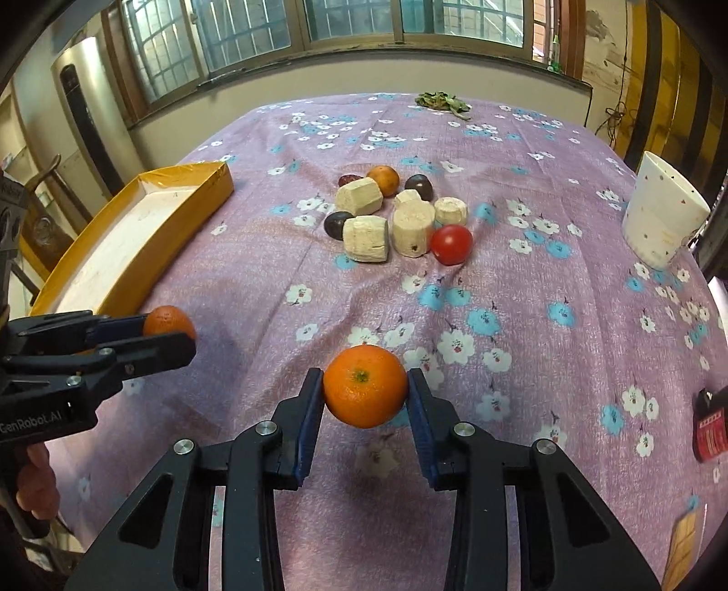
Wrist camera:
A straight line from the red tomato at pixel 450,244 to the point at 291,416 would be 15.1 centimetres long.
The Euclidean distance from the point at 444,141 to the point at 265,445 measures 40.3 centimetres.
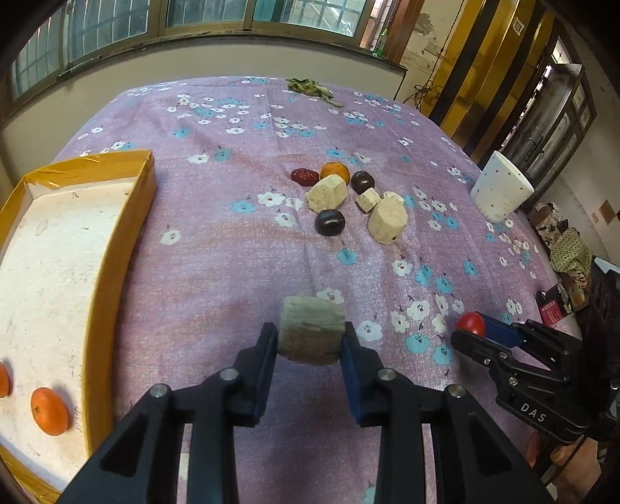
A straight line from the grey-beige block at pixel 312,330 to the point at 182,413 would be 6.5 centimetres long.
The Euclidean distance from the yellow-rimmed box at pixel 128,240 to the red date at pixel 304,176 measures 17.8 centimetres.
